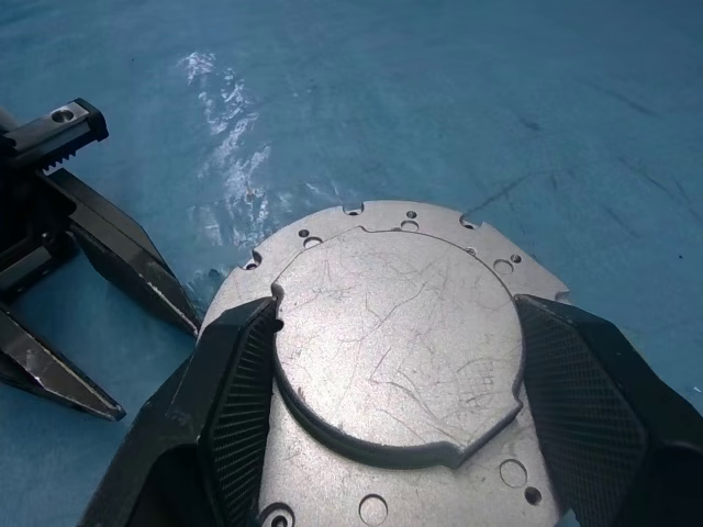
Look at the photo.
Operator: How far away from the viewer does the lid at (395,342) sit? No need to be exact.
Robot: Approximately 4 in
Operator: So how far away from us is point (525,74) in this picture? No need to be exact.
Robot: Approximately 9 in
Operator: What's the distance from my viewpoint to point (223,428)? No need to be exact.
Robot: Approximately 3 in
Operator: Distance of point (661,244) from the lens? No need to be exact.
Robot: Approximately 7 in
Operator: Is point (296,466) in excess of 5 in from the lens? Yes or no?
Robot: No
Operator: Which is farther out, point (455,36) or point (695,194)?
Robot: Point (455,36)
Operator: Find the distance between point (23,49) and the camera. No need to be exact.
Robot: Approximately 10 in
